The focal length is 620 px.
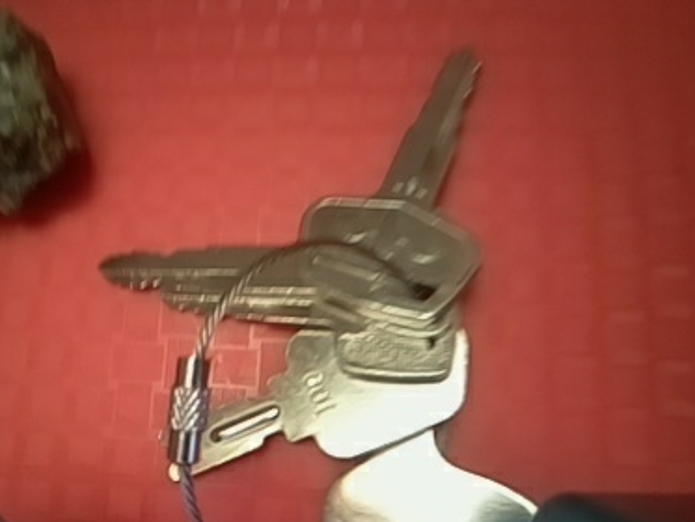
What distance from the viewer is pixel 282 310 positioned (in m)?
0.10

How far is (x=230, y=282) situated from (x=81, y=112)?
0.05 metres

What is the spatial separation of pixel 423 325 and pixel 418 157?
1.19 inches

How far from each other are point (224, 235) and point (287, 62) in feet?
0.12

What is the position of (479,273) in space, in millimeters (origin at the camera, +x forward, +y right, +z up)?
(108, 22, -2)

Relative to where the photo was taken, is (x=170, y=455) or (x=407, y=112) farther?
(x=407, y=112)

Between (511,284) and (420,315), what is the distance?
19 mm

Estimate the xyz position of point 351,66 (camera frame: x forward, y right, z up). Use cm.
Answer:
(12.1, 0.1, 3.7)

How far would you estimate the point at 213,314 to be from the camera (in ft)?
0.34

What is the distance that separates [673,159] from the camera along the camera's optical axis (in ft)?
0.38

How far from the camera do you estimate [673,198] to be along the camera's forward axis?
11.3 centimetres

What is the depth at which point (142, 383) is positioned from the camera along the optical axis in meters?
0.10

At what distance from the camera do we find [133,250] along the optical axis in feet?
0.36

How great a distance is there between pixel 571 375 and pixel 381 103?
58 mm

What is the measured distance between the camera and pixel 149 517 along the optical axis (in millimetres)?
94

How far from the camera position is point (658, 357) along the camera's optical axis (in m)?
0.10

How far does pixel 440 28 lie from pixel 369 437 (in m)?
0.08

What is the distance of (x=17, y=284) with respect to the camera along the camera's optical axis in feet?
0.35

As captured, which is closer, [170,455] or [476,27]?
[170,455]

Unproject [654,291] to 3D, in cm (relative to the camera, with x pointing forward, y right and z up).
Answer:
(10.8, 5.1, -0.5)
